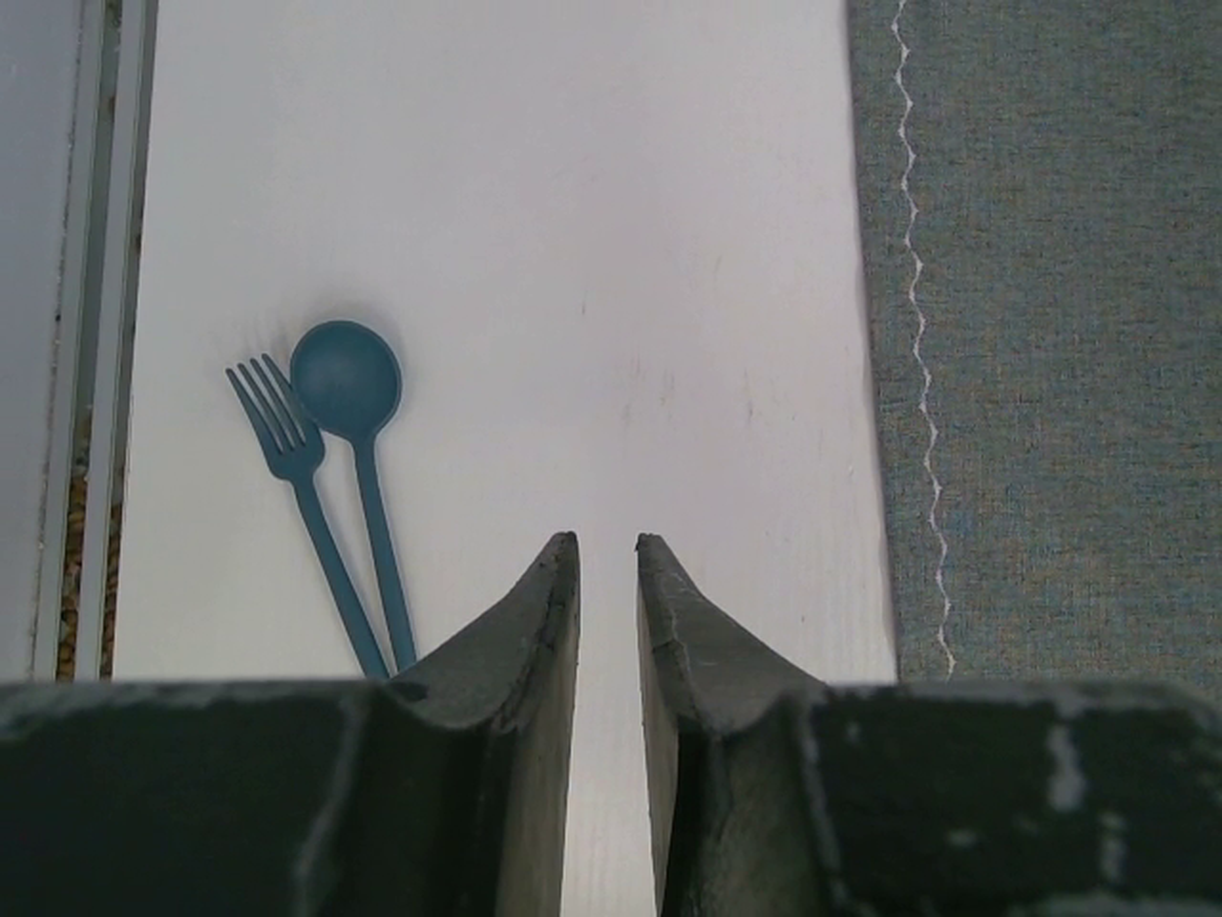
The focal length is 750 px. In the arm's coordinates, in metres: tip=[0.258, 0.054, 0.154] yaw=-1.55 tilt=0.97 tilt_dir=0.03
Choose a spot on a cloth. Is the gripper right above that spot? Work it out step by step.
Cloth: at (1051, 287)
Where the gripper would land: (614, 543)
Gap right in the image ≈ 0.178 m
Gap up in the image ≈ 0.102 m
Image right, in the arm's axes = (cos(yaw), sin(yaw)) = (cos(-1.55), sin(-1.55)) = (0.021, -1.000)
Image up, in the arm's axes = (-sin(yaw), cos(yaw)) = (1.000, 0.021)
Move = gap right × image right + gap up × image up = 0.178 × (0.021, -1.000) + 0.102 × (1.000, 0.021) = (0.106, -0.176) m
New position = tip + move = (0.258, 0.054) + (0.106, -0.176) = (0.364, -0.122) m
Distance to move = √(0.106² + (-0.176)²) = 0.205 m
Lined up (within 0.02 m)? 0.205 ≥ 0.02, so no
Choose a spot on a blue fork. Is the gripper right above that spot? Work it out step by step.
Blue fork: at (289, 461)
Where the gripper would land: (614, 543)
Gap right in the image ≈ -0.128 m
Gap up in the image ≈ 0.033 m
Image right, in the arm's axes = (cos(yaw), sin(yaw)) = (cos(-1.55), sin(-1.55)) = (0.021, -1.000)
Image up, in the arm's axes = (-sin(yaw), cos(yaw)) = (1.000, 0.021)
Move = gap right × image right + gap up × image up = -0.128 × (0.021, -1.000) + 0.033 × (1.000, 0.021) = (0.030, 0.129) m
New position = tip + move = (0.258, 0.054) + (0.030, 0.129) = (0.288, 0.183) m
Distance to move = √(0.030² + 0.129²) = 0.132 m
Lined up (within 0.02 m)? 0.132 ≥ 0.02, so no
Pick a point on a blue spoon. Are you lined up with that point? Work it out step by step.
Blue spoon: at (348, 379)
Where the gripper would land: (614, 543)
Gap right in the image ≈ -0.101 m
Gap up in the image ≈ 0.063 m
Image right, in the arm's axes = (cos(yaw), sin(yaw)) = (cos(-1.55), sin(-1.55)) = (0.021, -1.000)
Image up, in the arm's axes = (-sin(yaw), cos(yaw)) = (1.000, 0.021)
Move = gap right × image right + gap up × image up = -0.101 × (0.021, -1.000) + 0.063 × (1.000, 0.021) = (0.061, 0.102) m
New position = tip + move = (0.258, 0.054) + (0.061, 0.102) = (0.319, 0.156) m
Distance to move = √(0.061² + 0.102²) = 0.119 m
Lined up (within 0.02 m)? 0.119 ≥ 0.02, so no
